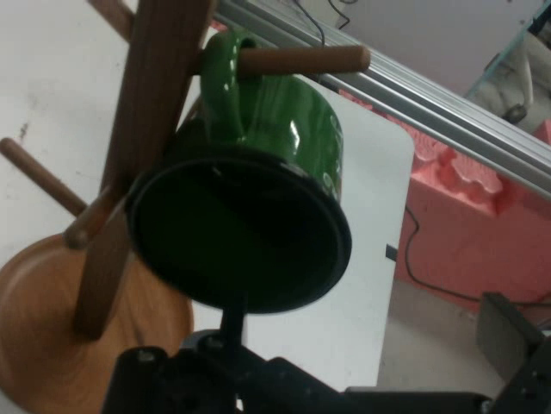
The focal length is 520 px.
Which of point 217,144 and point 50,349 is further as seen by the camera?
point 50,349

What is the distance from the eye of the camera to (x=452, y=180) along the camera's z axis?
1.046 m

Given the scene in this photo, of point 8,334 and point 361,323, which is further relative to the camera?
point 361,323

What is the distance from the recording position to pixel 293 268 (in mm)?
228

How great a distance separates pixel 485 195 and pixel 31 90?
85.7 centimetres

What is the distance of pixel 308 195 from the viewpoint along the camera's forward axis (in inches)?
7.28

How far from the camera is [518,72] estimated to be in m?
2.061

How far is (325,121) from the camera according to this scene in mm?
215

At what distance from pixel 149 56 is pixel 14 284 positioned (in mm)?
262

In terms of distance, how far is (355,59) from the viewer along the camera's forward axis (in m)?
0.179

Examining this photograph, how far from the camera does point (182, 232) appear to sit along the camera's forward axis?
237 mm

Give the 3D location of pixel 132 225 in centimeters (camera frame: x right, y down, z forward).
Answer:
(-5.8, 0.8, 21.0)

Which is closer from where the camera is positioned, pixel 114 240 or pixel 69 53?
pixel 114 240

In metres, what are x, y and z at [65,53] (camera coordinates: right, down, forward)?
(-0.219, -0.160, 0.547)

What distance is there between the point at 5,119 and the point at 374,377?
399 millimetres

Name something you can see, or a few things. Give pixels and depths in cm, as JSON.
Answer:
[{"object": "green mug", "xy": [259, 216], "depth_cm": 24.6}]

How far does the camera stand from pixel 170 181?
22.8cm

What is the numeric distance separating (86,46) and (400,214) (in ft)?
1.280
